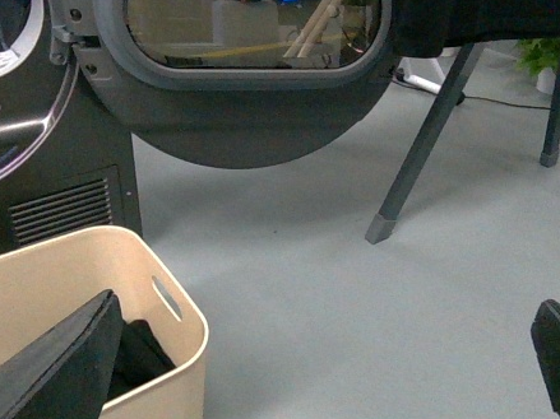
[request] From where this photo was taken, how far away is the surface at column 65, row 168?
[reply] 0.786 meters
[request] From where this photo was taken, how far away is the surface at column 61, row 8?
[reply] 0.664 meters
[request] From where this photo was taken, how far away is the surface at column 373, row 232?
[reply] 1.104 meters
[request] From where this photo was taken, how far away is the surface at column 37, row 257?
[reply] 0.578 meters
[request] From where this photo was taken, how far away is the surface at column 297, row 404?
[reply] 0.722 meters
